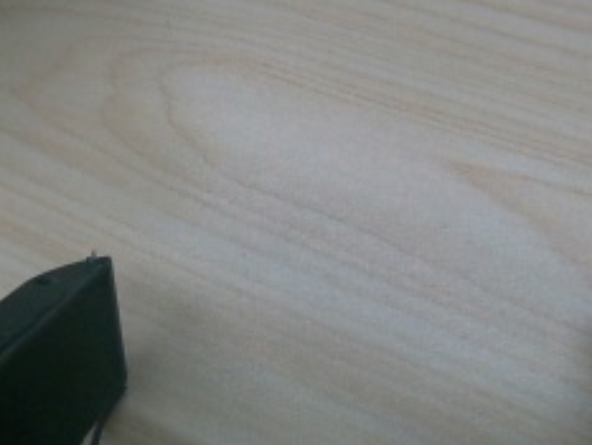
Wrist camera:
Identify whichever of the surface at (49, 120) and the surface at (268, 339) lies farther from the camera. The surface at (49, 120).
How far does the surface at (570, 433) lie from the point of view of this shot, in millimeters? Roughly 90 millimetres.
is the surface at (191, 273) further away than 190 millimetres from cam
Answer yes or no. No.
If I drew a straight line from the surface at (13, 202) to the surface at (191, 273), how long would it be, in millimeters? Roughly 43 millimetres.
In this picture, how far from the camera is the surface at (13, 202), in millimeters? Roughly 121 millimetres.
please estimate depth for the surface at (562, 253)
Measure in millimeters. Roughly 106 millimetres.
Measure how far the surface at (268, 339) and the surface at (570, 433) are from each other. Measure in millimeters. Roughly 55 millimetres.
